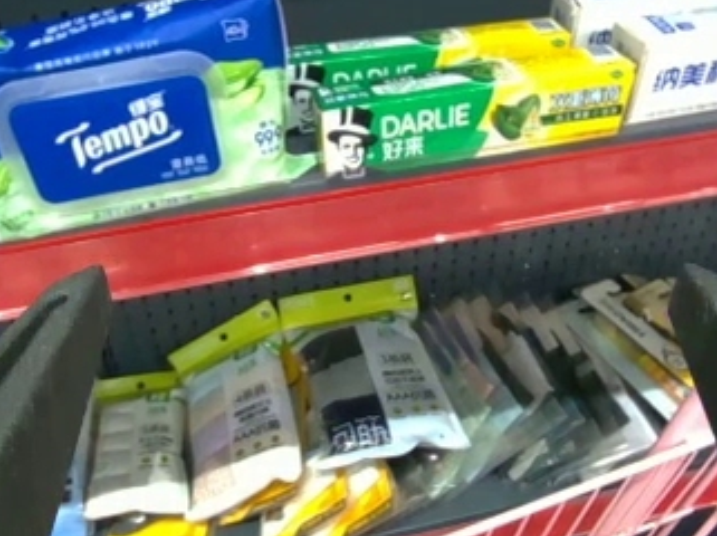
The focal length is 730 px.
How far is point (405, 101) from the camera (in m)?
0.423
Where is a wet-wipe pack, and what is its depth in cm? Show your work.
Pixel: (106, 108)
Edge pixels: (76, 15), (116, 217)
Apparent size = √((116 − 76)² + (217 − 15)²) = 206 px
True size ≈ 10.4 cm
Depth = focal length × true size / apparent size = 730 × 10.4 / 206 = 36.9 cm
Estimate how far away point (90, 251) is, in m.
0.407
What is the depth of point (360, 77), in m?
0.443
